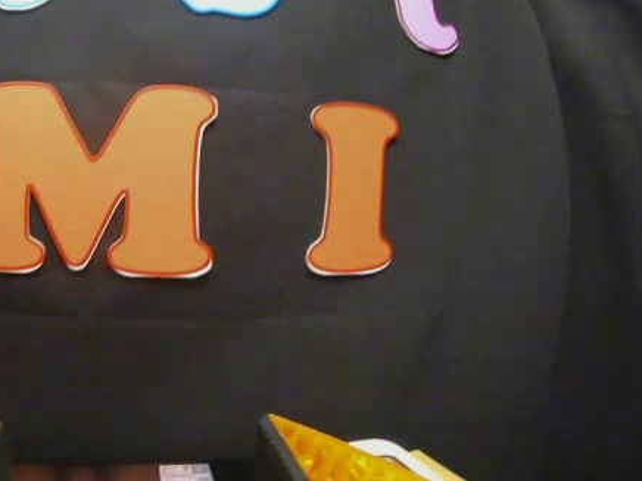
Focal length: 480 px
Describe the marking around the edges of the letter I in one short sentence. It has a darker reddish outline running around its edge.
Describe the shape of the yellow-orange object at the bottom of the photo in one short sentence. The visible part comes to a sharp point, like a corner or wedge.
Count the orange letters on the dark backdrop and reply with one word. Two
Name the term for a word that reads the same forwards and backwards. A palindrome
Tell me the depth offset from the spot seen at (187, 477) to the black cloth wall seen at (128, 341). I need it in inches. By about 9in.
